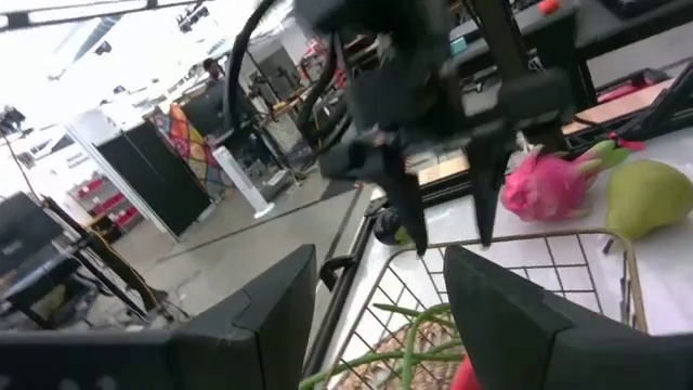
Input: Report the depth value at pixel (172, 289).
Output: That's 142 in.
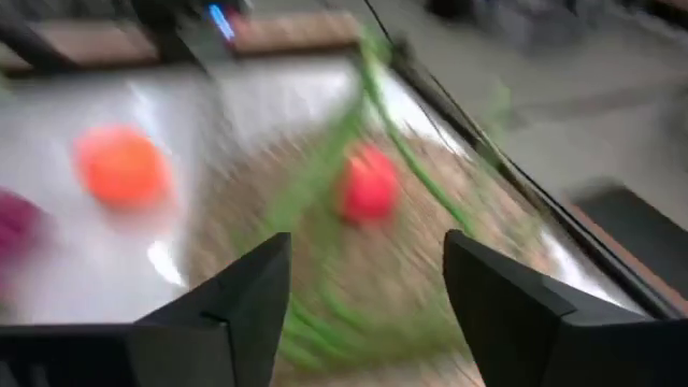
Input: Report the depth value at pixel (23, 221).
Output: That's 12 in.
